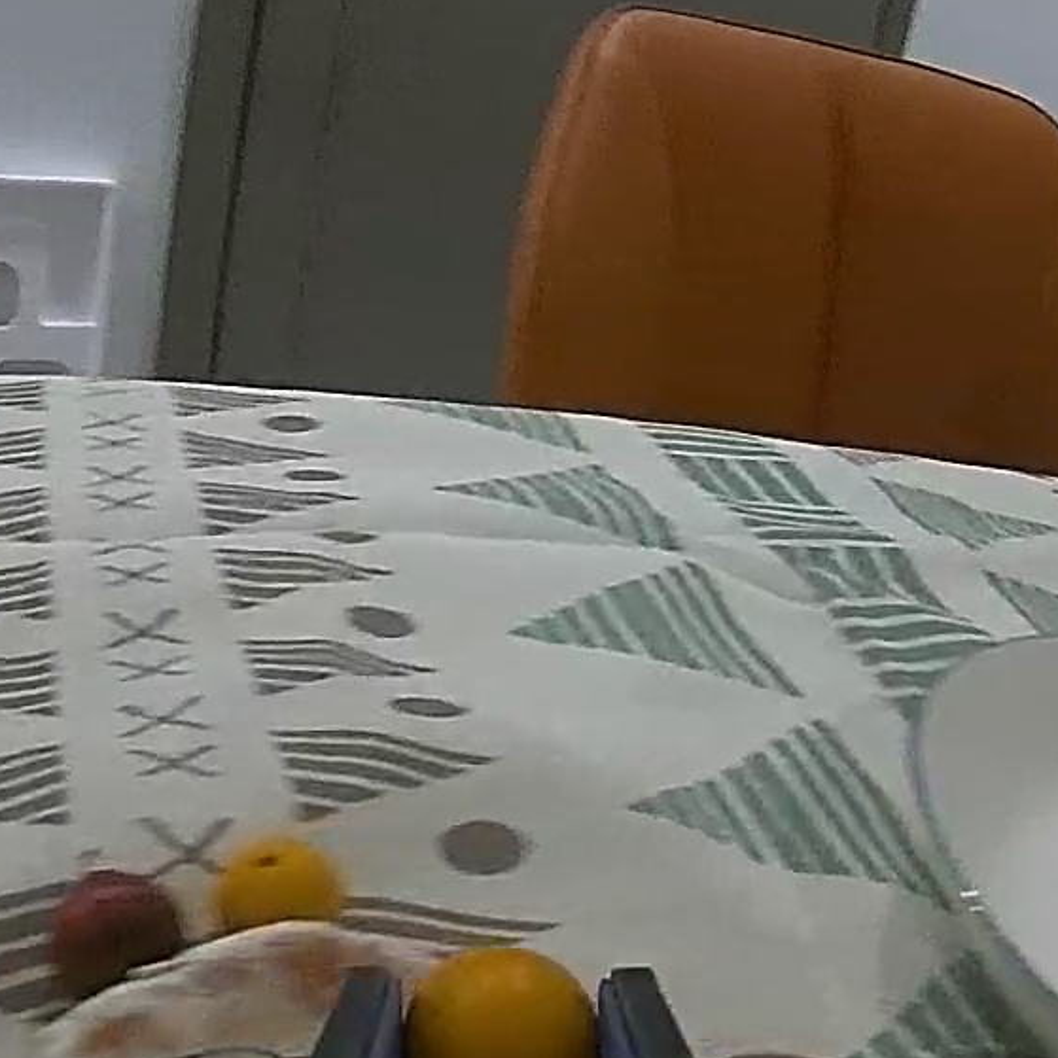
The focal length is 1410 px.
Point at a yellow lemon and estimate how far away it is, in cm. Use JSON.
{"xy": [500, 1047], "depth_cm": 13.4}
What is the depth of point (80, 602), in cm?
36.3
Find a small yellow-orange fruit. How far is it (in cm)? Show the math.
Location: (279, 882)
Edge pixels: (210, 889), (339, 874)
Apparent size = √((339 − 210)² + (889 − 874)²) = 130 px
Actual size ≈ 2.4 cm
Depth = focal length × actual size ÷ apparent size = 1410 × 2.4 ÷ 130 = 26.0 cm
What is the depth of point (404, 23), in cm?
156.8
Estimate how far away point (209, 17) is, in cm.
151.1
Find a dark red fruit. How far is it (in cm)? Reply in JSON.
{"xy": [116, 924], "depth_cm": 23.7}
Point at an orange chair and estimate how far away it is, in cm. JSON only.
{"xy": [833, 277], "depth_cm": 84.2}
